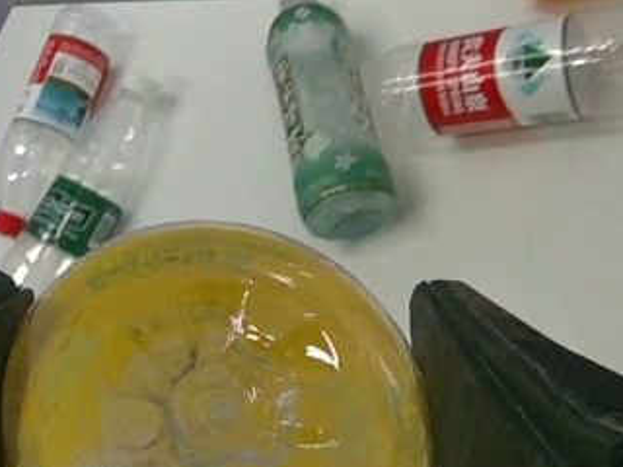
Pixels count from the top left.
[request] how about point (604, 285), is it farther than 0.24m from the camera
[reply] Yes.
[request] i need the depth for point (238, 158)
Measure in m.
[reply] 0.667
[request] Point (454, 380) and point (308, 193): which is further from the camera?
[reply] point (308, 193)
